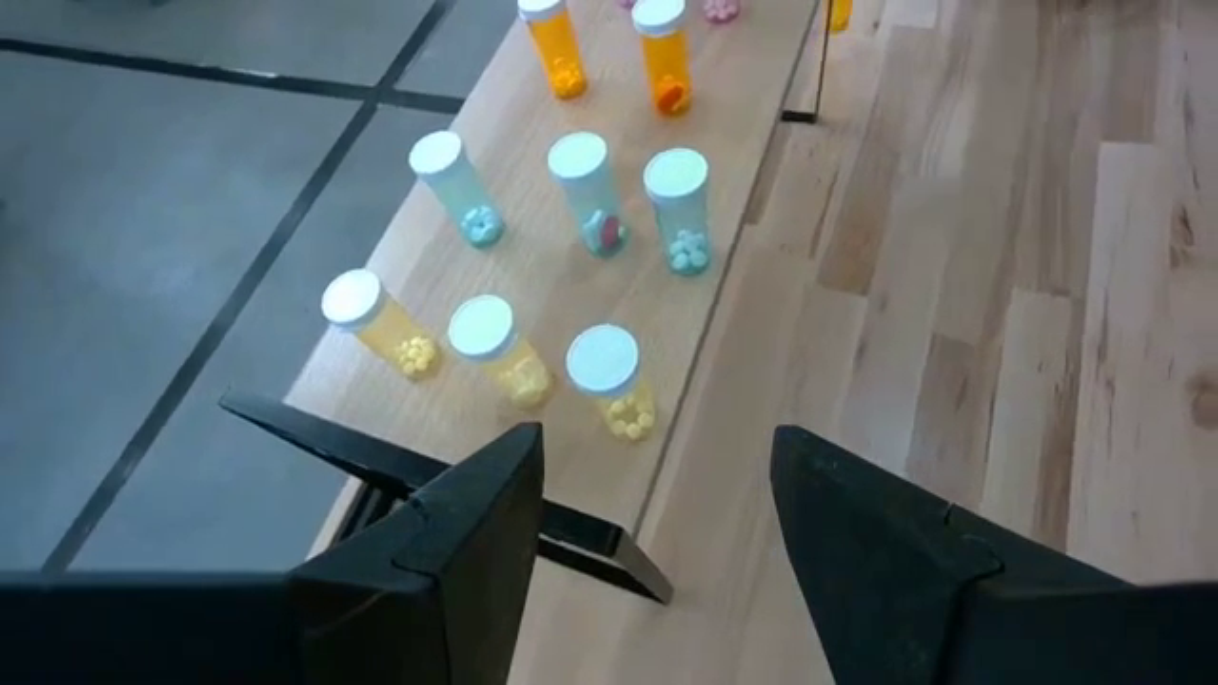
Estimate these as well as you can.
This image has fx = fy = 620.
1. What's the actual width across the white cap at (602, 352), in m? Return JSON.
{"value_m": 0.026}
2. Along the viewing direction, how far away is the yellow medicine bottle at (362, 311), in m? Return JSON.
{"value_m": 0.255}
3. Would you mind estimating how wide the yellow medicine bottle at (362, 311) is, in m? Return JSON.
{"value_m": 0.022}
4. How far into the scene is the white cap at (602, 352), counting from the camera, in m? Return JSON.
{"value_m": 0.222}
